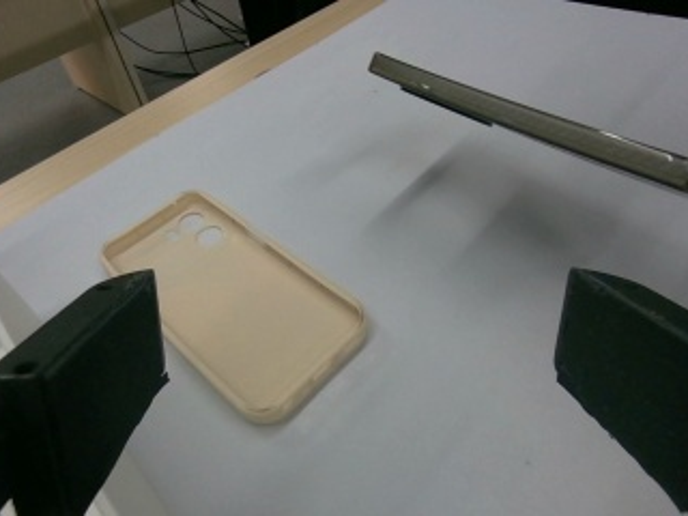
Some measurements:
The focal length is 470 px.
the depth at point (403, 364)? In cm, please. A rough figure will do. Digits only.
23
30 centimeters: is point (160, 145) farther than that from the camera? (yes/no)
Yes
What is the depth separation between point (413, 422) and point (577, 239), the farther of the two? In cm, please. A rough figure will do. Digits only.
7
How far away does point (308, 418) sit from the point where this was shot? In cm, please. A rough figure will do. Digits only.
22
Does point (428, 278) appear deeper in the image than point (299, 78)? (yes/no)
No
